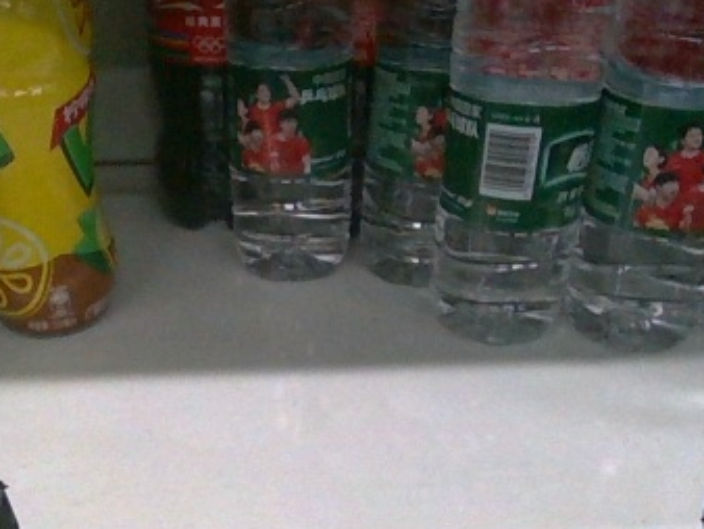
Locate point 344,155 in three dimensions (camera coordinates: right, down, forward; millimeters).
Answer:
(-5, -54, 433)

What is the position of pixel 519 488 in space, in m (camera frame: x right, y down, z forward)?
(0.061, 0.084, 0.309)

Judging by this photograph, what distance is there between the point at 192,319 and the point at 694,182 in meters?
0.23

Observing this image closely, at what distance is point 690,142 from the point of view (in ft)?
1.15

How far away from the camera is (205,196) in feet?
1.61

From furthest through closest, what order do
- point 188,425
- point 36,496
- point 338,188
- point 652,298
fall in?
1. point 338,188
2. point 652,298
3. point 188,425
4. point 36,496

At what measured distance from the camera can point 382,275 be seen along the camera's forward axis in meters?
0.46

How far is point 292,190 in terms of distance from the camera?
427mm

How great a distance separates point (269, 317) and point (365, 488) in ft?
0.44

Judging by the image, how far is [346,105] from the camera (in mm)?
423

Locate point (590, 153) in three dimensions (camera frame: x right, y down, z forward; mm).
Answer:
(101, -47, 374)

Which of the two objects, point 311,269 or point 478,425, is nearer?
point 478,425

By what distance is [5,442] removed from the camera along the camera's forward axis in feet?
1.03

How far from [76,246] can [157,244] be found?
0.376 feet

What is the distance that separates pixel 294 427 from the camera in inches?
13.22

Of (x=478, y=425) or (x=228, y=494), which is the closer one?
(x=228, y=494)

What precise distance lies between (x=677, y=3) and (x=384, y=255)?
7.22 inches

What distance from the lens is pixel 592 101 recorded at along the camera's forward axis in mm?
356

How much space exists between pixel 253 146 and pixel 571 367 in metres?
0.18

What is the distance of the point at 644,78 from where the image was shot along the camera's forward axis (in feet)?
1.15

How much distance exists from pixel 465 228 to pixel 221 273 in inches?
5.74

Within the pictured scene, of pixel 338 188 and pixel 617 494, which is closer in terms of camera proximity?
pixel 617 494

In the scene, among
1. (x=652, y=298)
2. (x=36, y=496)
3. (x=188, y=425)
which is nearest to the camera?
(x=36, y=496)
